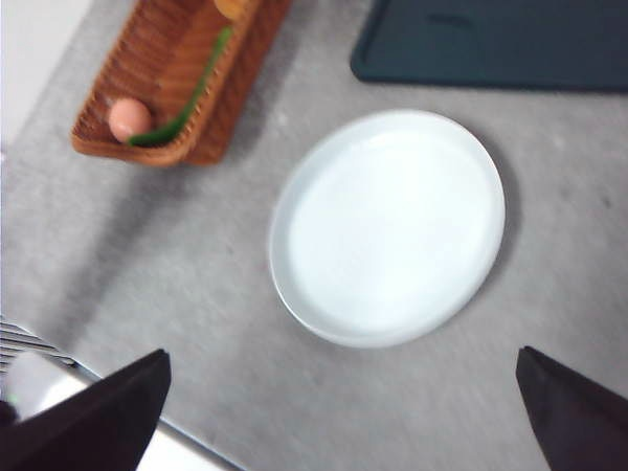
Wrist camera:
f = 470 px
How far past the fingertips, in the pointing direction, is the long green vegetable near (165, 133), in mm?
Estimated 374 mm.
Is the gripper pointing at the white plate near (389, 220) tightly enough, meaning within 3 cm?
no
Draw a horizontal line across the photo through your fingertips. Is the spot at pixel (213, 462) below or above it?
In the photo, the spot at pixel (213, 462) is below the fingertips.
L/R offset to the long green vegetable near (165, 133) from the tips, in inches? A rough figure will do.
About 7 in left, I think.
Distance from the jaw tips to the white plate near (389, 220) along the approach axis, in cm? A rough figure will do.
Roughly 24 cm ahead of the tips.
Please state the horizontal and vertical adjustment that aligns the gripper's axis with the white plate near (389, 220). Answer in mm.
It's 35 mm right and 37 mm down in the gripper's frame.
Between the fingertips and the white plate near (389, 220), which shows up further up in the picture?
In the picture, the white plate near (389, 220) appears further up.
